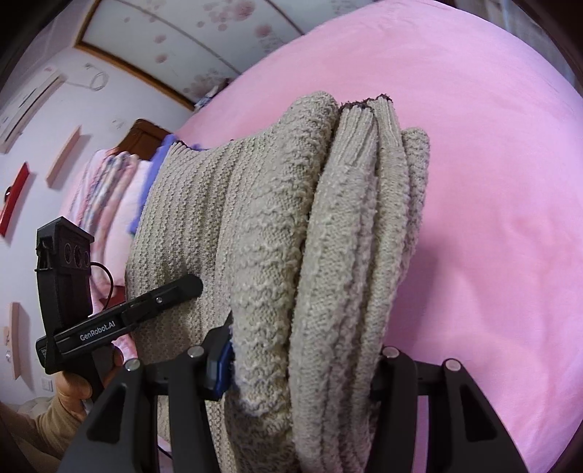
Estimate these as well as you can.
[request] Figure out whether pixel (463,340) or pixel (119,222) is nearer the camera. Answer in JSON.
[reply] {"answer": "pixel (463,340)"}
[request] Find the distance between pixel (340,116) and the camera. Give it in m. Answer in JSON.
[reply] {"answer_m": 0.096}
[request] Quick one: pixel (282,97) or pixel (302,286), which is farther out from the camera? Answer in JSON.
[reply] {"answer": "pixel (282,97)"}
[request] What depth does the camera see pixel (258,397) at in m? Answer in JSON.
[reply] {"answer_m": 0.071}
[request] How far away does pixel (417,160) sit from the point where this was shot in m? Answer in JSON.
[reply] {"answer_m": 0.091}
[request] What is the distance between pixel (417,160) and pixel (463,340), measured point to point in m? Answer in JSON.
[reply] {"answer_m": 0.194}
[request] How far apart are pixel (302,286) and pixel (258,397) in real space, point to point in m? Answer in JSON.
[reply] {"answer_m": 0.047}
